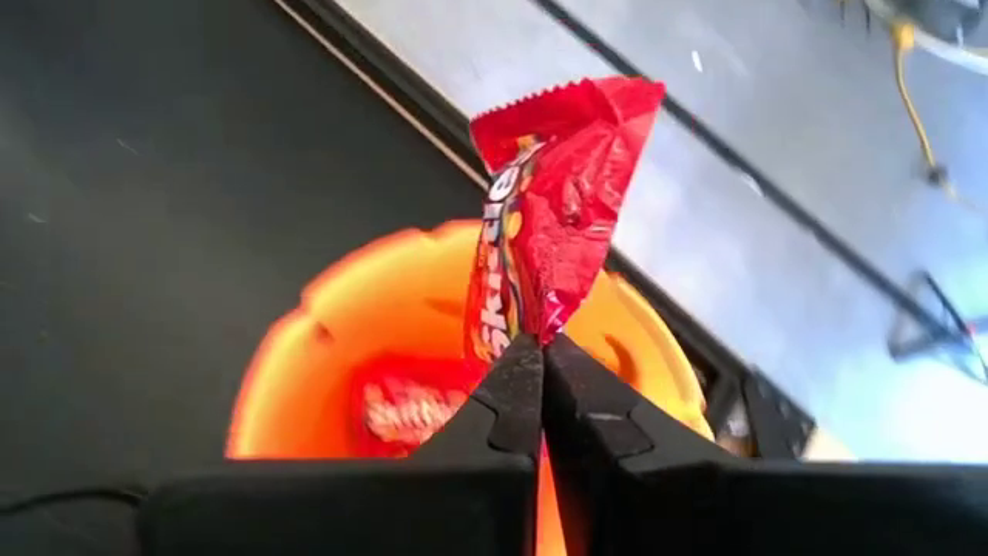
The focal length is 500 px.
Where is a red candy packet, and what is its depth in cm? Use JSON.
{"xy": [561, 141], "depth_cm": 11.5}
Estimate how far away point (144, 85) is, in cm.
33.6
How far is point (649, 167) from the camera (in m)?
1.621
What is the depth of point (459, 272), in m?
0.209
